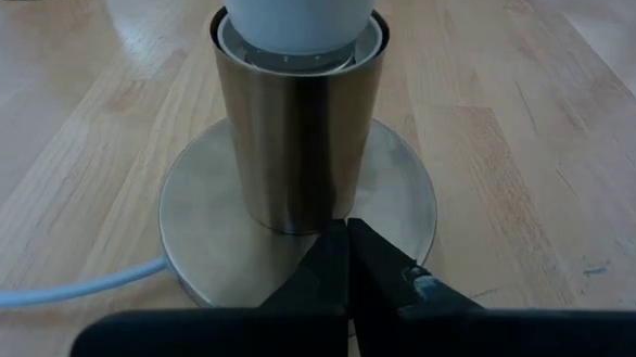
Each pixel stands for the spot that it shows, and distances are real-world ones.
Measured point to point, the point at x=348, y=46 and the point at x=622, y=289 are 13.3 centimetres apart.
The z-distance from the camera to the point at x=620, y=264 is 13.3 centimetres.
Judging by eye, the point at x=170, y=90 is 19.3 centimetres from the camera.
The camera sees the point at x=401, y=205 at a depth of 13.7 centimetres.
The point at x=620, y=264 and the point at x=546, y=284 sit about 3.3 centimetres from each other.
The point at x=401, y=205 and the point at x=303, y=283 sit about 8.0 centimetres from each other.
